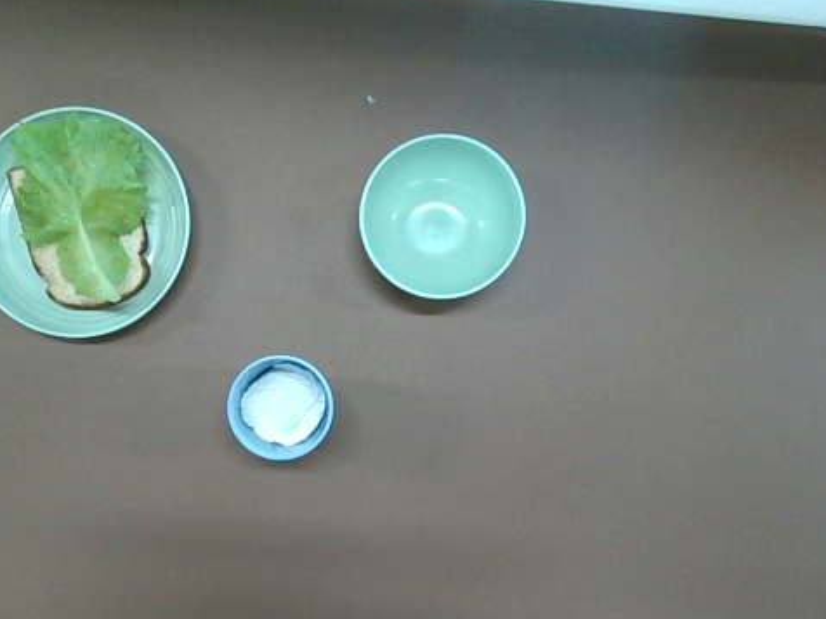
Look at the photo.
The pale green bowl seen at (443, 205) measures 13.5 cm across.
